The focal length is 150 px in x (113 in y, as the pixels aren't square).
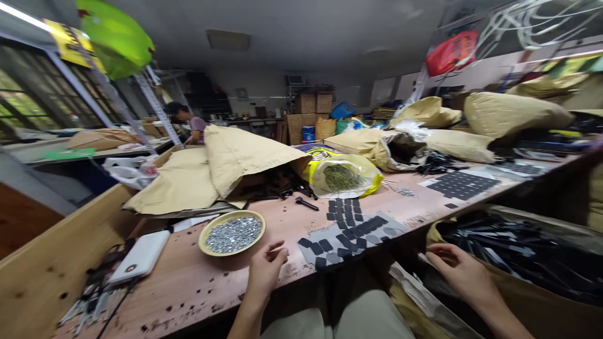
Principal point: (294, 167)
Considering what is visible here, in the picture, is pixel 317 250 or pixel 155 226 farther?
pixel 155 226

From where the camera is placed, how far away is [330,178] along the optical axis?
762mm

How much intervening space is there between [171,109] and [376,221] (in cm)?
211.8

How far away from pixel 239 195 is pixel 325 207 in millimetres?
355

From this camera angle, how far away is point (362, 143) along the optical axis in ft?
2.86

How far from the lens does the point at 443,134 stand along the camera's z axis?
3.331 feet

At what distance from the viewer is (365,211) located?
52.7 cm

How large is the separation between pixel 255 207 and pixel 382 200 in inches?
19.78

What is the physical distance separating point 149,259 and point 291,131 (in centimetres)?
283.8

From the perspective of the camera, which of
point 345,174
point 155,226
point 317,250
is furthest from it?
point 345,174

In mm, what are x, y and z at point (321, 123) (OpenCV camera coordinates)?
(480, -1035, 2606)

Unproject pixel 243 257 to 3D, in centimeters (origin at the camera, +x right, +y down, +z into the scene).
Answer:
(-13.1, 31.1, 38.4)

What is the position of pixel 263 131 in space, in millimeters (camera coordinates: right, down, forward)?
(-902, -1393, 4289)

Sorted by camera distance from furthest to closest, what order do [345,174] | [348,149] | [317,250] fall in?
[348,149] > [345,174] > [317,250]

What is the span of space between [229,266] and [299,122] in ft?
9.03

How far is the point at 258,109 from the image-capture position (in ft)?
13.24

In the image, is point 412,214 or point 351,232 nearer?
point 351,232

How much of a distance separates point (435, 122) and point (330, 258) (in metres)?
1.55

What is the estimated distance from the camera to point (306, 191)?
667mm

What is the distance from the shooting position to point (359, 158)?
66.0cm

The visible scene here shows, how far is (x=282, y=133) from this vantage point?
2960 mm

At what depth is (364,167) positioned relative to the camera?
2.226 feet

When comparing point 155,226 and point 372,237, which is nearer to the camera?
point 372,237
